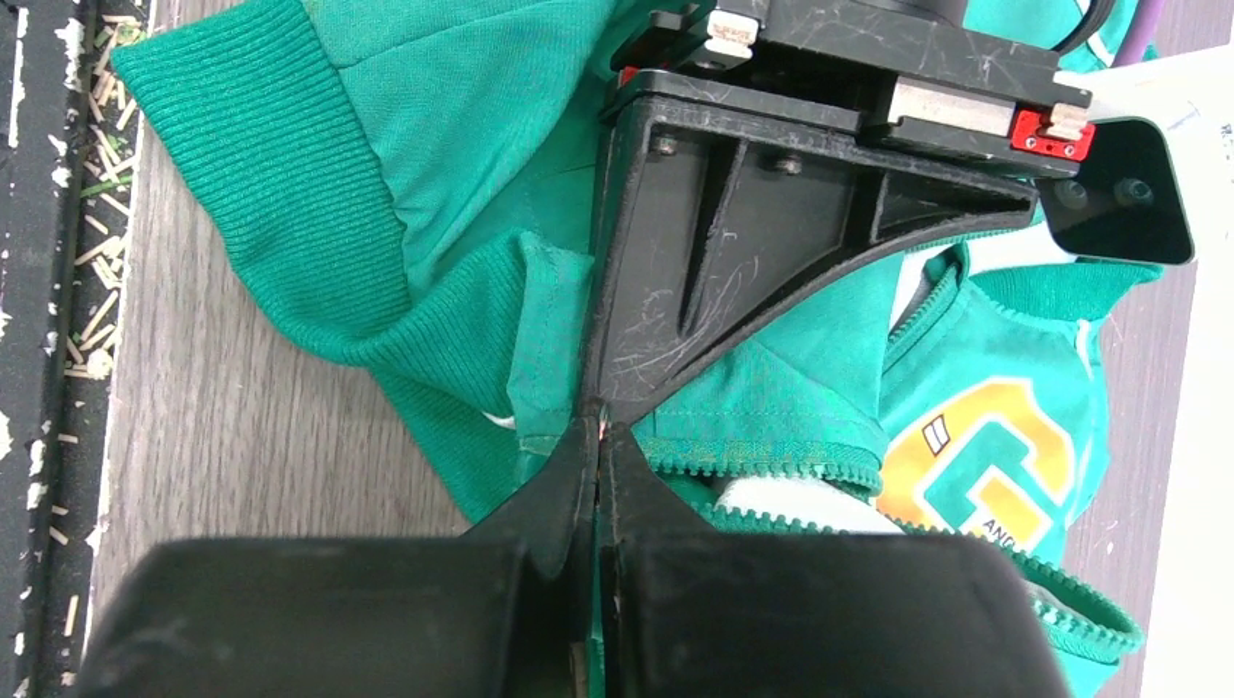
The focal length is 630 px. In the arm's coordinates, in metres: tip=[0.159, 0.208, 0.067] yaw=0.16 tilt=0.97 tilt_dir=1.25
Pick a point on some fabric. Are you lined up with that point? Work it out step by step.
Fabric: at (379, 130)
Where the gripper would land if it went straight down: (500, 407)
Error right in the image ≈ -0.042 m
Error up in the image ≈ 0.070 m
Image right, in the arm's axes = (cos(yaw), sin(yaw)) = (cos(0.16), sin(0.16)) = (0.987, 0.159)
Image up, in the arm's axes = (-sin(yaw), cos(yaw)) = (-0.159, 0.987)
Move = error right × image right + error up × image up = -0.042 × (0.987, 0.159) + 0.070 × (-0.159, 0.987) = (-0.053, 0.062) m
New position = tip + move = (0.159, 0.208) + (-0.053, 0.062) = (0.106, 0.270) m
Distance to move = √((-0.053)² + 0.062²) = 0.082 m
Lined up (within 0.02 m)? 0.082 ≥ 0.02, so no
